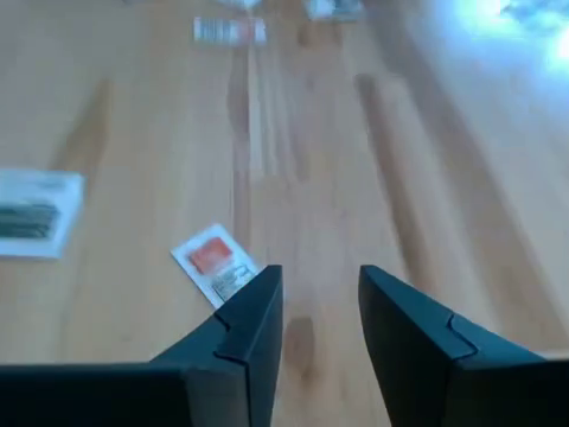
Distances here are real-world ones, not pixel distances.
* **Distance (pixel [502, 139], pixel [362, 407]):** 22.8 cm
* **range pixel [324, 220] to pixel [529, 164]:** 16.8 cm
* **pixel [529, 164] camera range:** 27.8 cm
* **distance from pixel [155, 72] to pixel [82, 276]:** 17.0 cm
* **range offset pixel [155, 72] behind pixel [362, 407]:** 11.9 cm
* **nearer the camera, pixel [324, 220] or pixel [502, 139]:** Pixel [324, 220]
